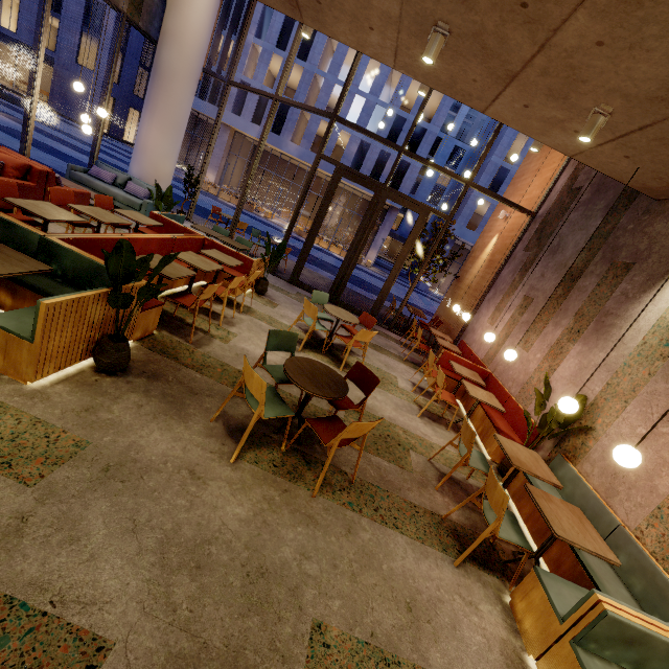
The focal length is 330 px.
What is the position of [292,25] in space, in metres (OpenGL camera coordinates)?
(-3.84, 28.05, -30.38)

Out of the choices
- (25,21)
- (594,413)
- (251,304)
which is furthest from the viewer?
(25,21)

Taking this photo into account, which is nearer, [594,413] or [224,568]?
[224,568]

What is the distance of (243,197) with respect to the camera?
1066 centimetres

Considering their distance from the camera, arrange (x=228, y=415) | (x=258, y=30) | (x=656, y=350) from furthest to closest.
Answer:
1. (x=258, y=30)
2. (x=656, y=350)
3. (x=228, y=415)

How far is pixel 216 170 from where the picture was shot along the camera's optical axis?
3331 cm

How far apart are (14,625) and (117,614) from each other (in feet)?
1.41

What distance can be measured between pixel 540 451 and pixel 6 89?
172 feet

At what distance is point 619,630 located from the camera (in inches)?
89.1

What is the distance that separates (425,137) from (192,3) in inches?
1001

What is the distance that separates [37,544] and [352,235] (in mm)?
40697

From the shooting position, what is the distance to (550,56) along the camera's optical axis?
338 centimetres

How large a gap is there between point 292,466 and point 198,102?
1530 inches

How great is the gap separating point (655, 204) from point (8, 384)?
8.36 meters

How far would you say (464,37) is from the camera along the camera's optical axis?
3.68m

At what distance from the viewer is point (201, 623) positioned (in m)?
1.91

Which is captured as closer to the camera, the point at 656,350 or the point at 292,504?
the point at 292,504

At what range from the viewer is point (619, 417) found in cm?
414

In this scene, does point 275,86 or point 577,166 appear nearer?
point 577,166

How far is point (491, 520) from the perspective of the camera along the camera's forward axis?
321cm

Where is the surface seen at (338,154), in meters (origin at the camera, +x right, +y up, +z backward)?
(0.41, 20.45, -37.94)

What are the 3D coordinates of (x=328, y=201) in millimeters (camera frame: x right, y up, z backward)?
(-163, 3779, -9484)

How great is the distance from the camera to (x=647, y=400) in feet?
12.8
